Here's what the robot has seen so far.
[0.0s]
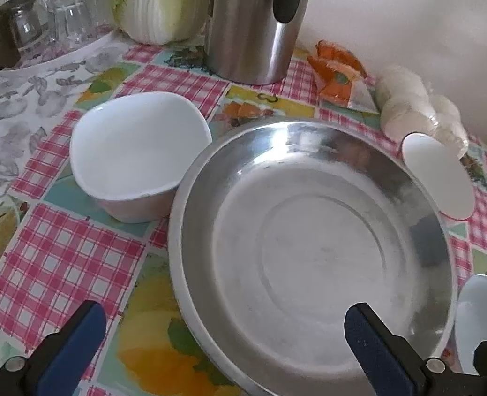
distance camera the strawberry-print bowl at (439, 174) It's roughly 29.4 cm from the lens.
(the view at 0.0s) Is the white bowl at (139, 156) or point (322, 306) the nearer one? That would be point (322, 306).
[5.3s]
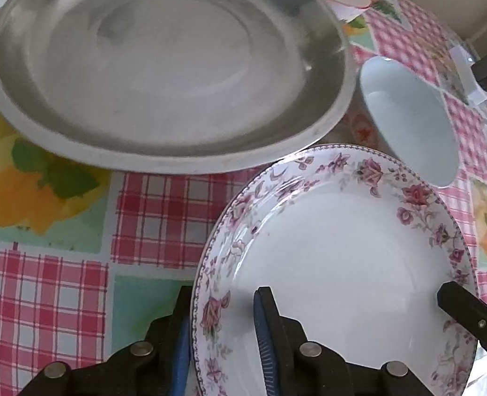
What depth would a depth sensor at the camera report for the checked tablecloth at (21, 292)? Estimated at 12.2 cm.
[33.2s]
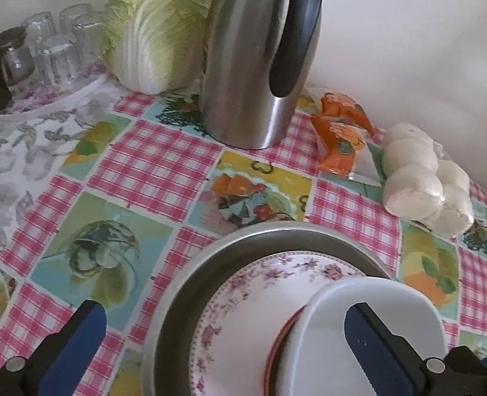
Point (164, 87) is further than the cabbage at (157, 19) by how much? 9.7 cm behind.
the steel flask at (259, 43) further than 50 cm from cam No
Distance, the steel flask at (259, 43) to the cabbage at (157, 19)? The distance is about 12.2 cm.
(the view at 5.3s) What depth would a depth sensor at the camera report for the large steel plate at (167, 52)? It's about 16.2 cm away.
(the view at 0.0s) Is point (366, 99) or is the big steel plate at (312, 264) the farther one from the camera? Point (366, 99), I'd say.
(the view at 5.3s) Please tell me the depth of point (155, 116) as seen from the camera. It's about 14.7 cm away.
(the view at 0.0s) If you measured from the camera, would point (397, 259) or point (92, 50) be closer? Point (397, 259) is closer.
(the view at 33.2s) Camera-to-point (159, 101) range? Somewhere near 38.6 cm.
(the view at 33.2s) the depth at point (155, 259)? 25.9 cm from the camera.
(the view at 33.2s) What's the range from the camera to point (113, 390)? Estimated at 18.3 cm.
